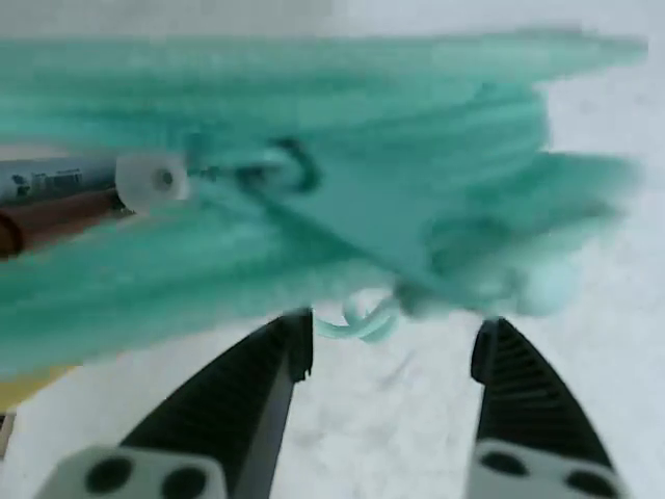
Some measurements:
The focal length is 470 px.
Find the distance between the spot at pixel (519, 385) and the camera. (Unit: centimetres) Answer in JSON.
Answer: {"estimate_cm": 10.3}
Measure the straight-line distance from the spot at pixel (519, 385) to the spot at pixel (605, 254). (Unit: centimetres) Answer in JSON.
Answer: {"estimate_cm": 19.2}
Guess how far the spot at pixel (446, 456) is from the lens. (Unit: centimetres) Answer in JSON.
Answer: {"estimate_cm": 25.4}
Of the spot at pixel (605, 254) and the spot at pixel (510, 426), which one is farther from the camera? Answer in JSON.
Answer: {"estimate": "spot at pixel (605, 254)"}
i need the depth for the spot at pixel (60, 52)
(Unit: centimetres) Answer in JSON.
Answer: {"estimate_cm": 23.6}
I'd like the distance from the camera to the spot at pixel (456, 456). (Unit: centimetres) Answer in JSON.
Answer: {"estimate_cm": 25.4}
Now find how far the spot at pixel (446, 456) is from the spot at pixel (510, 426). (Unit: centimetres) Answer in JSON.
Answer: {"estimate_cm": 18.2}
